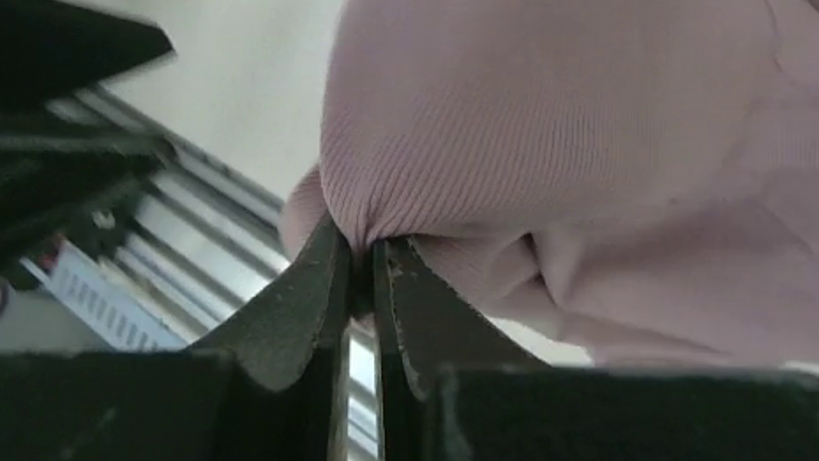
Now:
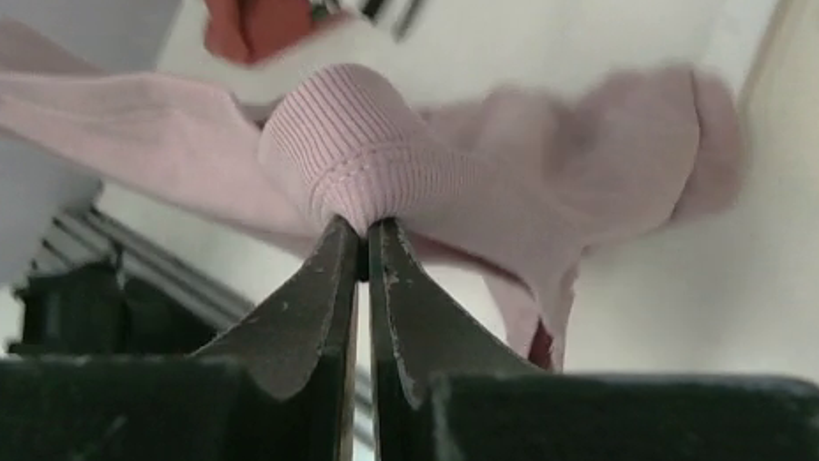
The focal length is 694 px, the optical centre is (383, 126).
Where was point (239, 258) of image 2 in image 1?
hidden
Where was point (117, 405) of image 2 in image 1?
on the gripper
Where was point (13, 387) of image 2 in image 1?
on the gripper
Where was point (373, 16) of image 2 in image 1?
out of view
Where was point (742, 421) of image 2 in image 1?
on the gripper
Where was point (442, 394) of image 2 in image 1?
on the gripper
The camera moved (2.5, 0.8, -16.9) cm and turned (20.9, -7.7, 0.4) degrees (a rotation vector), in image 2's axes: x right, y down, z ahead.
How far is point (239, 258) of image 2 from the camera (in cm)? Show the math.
In image 1: hidden, so can't triangulate
Estimated depth ≈ 65.5 cm
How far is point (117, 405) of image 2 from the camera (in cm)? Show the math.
In image 1: it moves with the camera, so can't triangulate
Estimated depth ≈ 3.2 cm
